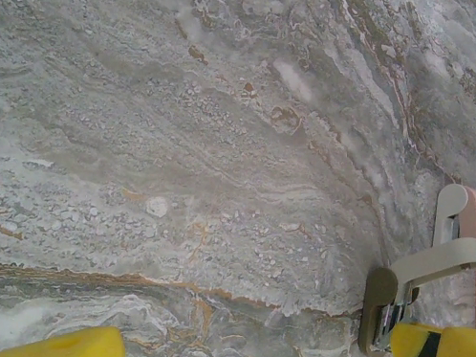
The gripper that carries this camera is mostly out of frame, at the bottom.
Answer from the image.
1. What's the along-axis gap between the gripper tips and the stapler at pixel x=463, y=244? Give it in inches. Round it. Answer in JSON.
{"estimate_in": 5}
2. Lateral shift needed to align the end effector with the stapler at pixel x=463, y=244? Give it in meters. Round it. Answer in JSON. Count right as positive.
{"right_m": 0.11}
